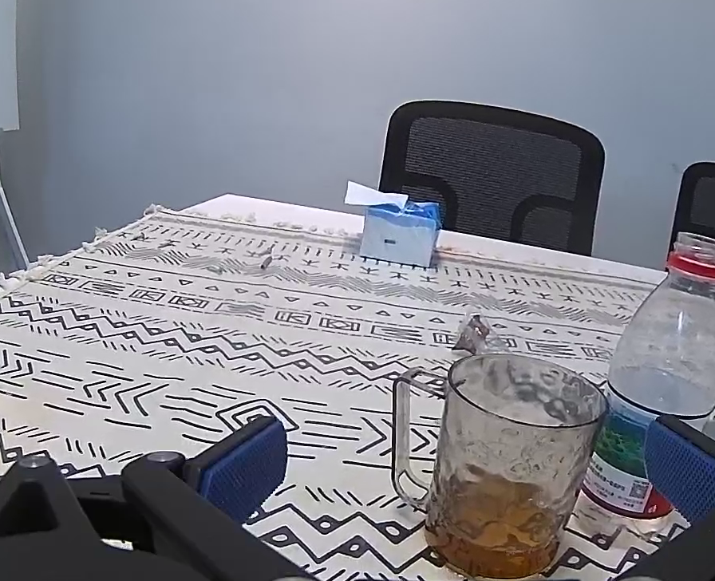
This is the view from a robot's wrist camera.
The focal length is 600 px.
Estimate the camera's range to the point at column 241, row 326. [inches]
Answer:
21.6 in.
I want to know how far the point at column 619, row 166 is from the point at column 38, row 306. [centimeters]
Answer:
170.6 cm.
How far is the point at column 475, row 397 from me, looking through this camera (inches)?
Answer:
11.1 in.
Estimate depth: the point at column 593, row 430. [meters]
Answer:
0.246 m.
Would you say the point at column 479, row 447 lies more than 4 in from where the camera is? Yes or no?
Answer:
Yes.
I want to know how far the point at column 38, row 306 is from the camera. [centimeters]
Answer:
51.8 cm.
